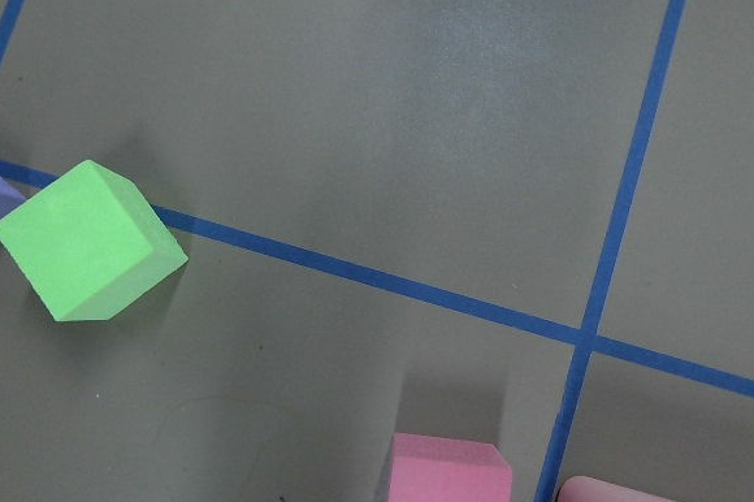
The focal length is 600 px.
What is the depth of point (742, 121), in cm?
37.1
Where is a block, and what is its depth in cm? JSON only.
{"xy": [91, 246], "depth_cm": 30.6}
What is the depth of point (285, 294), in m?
0.36
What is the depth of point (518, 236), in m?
0.37
